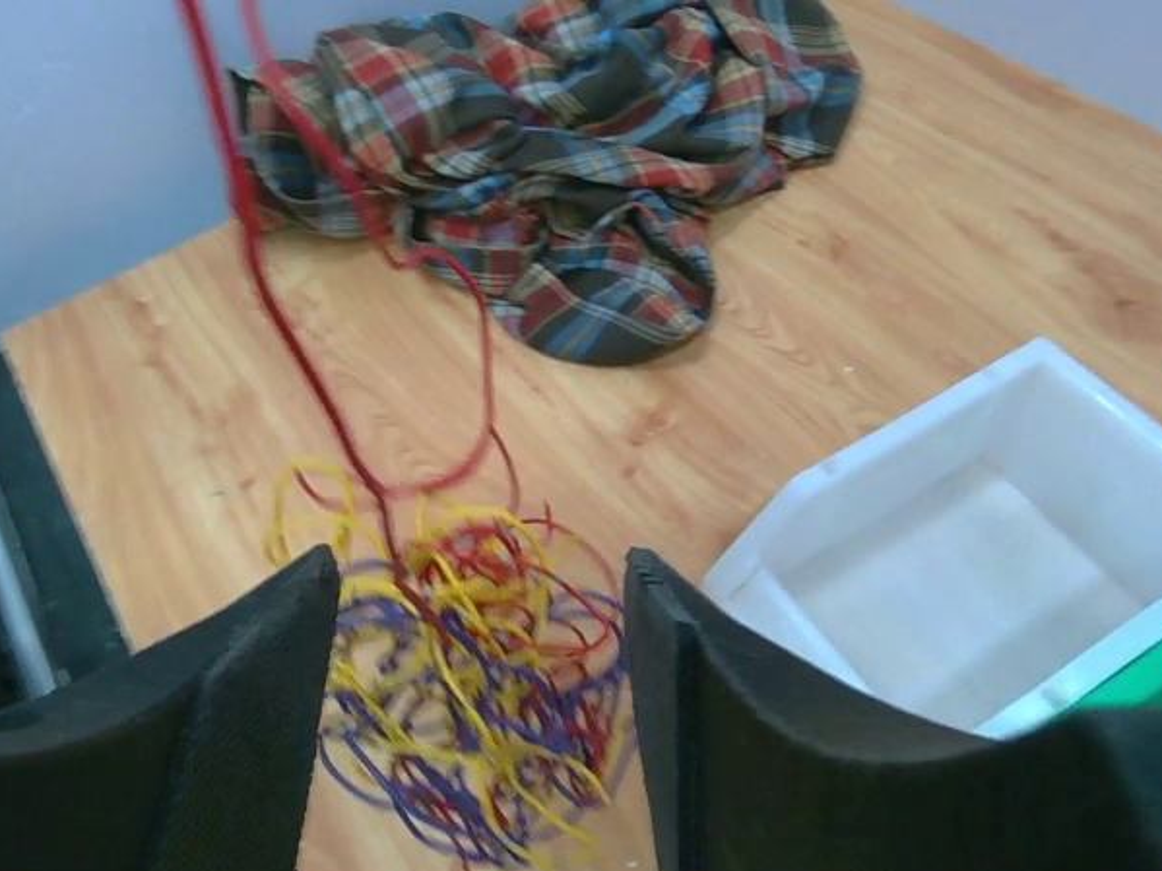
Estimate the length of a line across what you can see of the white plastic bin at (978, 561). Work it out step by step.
Physical size ≈ 12.0 cm
Opposite edges: (903, 418), (1091, 686)
Size in the image = √((1091 - 903)² + (686 - 418)²) = 327 px
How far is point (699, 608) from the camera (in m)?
0.112
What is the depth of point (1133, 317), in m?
0.466
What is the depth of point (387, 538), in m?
0.431
